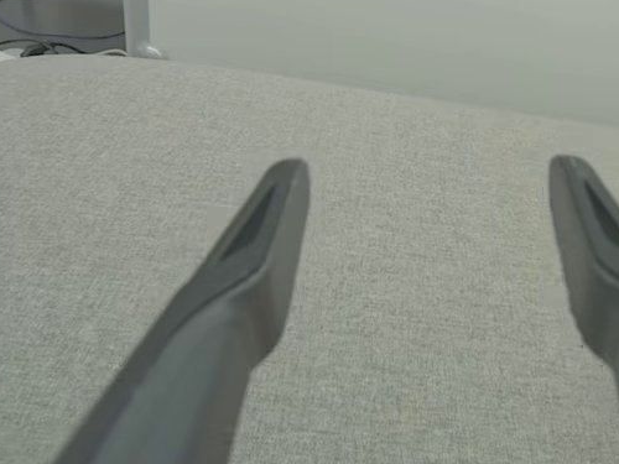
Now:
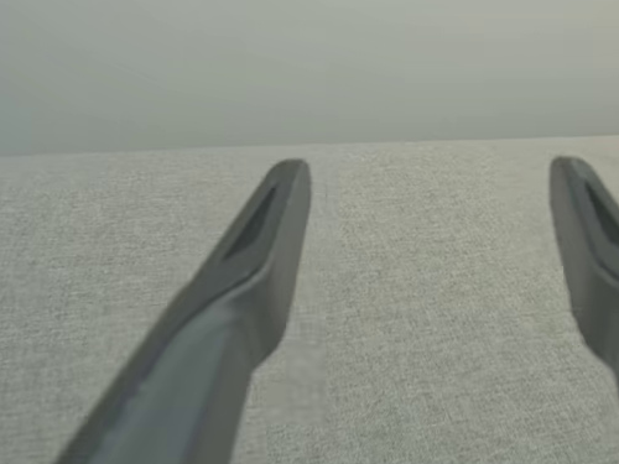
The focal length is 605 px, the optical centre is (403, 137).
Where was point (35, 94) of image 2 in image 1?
[345, 52]
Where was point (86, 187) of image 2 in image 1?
[432, 116]
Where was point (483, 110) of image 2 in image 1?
out of view
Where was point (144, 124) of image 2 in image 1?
[418, 89]
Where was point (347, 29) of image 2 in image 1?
[602, 35]
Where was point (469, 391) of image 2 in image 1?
out of view
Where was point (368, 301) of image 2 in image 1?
out of view
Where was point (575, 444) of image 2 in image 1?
out of view
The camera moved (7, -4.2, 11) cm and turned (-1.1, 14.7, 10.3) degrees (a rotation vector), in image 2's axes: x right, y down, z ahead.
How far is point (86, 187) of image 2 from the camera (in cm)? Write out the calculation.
Match in image 1: (432, 116)
Lens distortion: small
Corrected for the turn = (432, 116) rotated by (1.1, -14.7, -10.3) degrees = (270, 113)
Shift in x = 270 − 86 = 184 px
Pixels from centre = 270 − 403 = -133 px
Depth = (focal length × move right − pixels from centre × move ahead) ÷ shift = (605 × 7 − (-133) × 11) ÷ 184 = (4235 − (-1463)) ÷ 184 = 5698 ÷ 184 = 31.0 cm
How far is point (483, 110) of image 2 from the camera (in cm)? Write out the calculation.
Match in image 1: out of view, so can't triangulate
Estimated depth ≈ 63.7 cm
